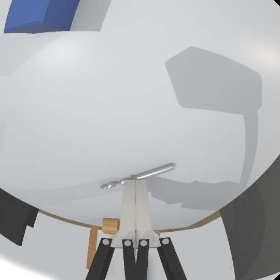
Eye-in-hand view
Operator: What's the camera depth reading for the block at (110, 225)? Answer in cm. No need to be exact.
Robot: The block at (110, 225) sits 20 cm from the camera.
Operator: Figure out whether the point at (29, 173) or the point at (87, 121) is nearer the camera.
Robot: Measured from the camera, the closer of the point at (87, 121) and the point at (29, 173) is the point at (87, 121).
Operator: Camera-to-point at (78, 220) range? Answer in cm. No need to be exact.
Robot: From where the picture was taken, the point at (78, 220) is about 24 cm away.
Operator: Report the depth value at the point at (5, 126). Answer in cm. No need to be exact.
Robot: The distance from the camera to the point at (5, 126) is 7 cm.
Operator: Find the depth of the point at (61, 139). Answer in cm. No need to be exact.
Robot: The picture puts the point at (61, 139) at a depth of 9 cm.
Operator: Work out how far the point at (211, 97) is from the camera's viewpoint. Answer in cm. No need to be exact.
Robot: The estimated depth of the point at (211, 97) from the camera is 7 cm.
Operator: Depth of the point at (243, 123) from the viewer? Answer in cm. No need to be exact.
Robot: The picture puts the point at (243, 123) at a depth of 9 cm.
